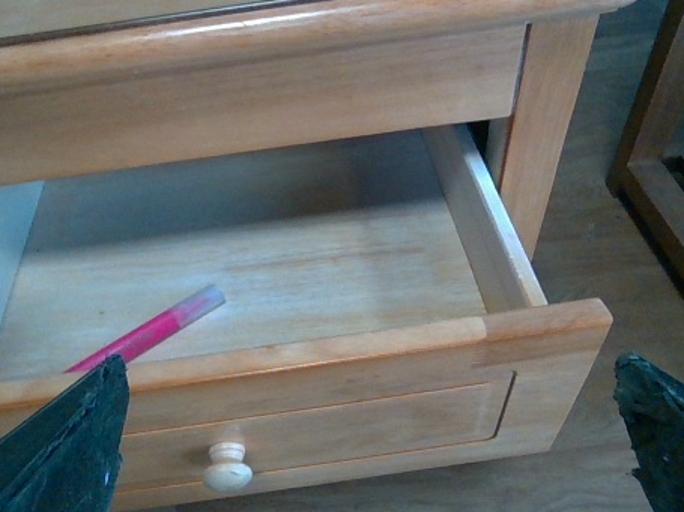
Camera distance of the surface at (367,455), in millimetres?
The camera is 340 mm from the surface at (367,455).
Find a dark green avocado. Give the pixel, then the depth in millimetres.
There isn't a dark green avocado in this view.
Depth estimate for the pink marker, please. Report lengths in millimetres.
I'd estimate 390 mm.
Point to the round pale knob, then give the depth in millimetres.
(227,466), 294 mm
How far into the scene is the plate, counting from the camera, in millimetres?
I'd need a view that shows the plate, and this one doesn't.
